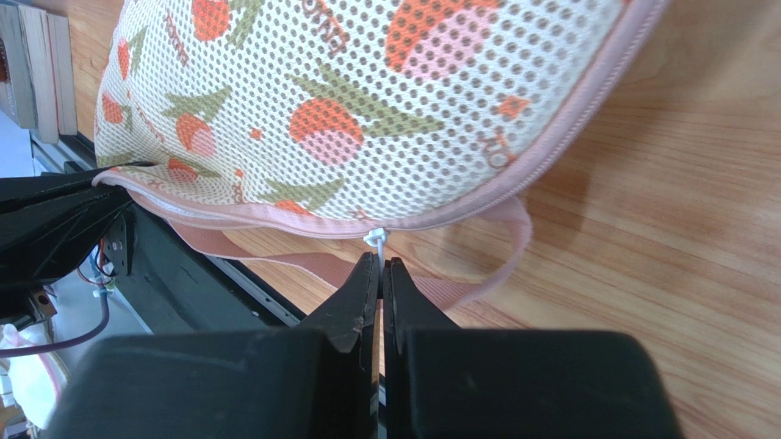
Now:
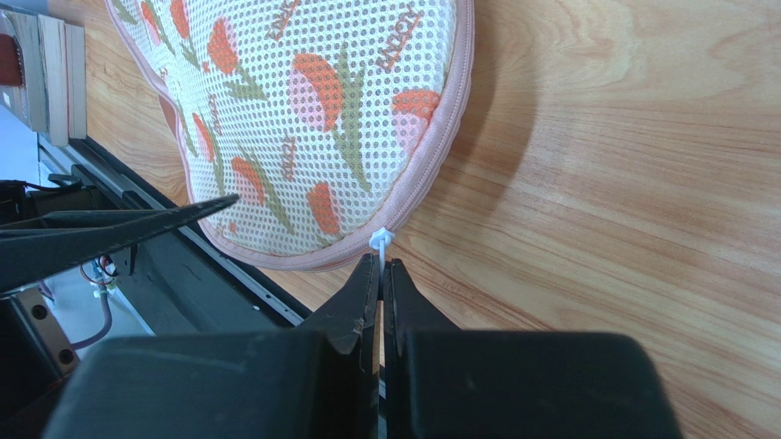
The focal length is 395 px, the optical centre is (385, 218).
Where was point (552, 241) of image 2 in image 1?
[572, 256]
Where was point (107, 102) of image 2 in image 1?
[95, 96]
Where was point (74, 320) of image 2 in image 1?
[73, 317]
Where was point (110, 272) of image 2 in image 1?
[108, 272]
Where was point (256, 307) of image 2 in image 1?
[255, 313]
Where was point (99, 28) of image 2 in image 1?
[82, 18]
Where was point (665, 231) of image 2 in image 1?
[704, 249]
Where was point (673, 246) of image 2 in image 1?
[713, 266]
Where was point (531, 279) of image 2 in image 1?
[548, 296]
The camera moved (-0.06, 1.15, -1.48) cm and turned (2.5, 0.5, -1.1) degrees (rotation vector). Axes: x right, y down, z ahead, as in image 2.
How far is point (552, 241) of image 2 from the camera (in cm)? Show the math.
Match in image 1: (572, 256)
Lens distortion: small
With the camera's turn undone = (572, 256) rotated by (-2.5, -0.5, 1.1) degrees = (568, 277)
Shift in y = 277 - 241 = 36 px
Pixels from centre = 277 - 218 = 59 px
Depth = (focal length * move down - pixels from centre * move ahead) / shift = (395 * 1.15 - 59 * (-1.48)) / 36 = (454.25 - (-87.32)) / 36 = 541.57 / 36 = 15.0 cm
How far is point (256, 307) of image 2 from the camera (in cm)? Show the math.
Match in image 1: (255, 313)
Lens distortion: small
With the camera's turn undone = (255, 313) rotated by (-2.5, -0.5, 1.1) degrees = (248, 329)
Shift in y = 329 - 307 = 22 px
Pixels from centre = 329 - 218 = 111 px
Depth = (focal length * move down - pixels from centre * move ahead) / shift = (395 * 1.15 - 111 * (-1.48)) / 22 = (454.25 - (-164.28)) / 22 = 618.53 / 22 = 28.1 cm
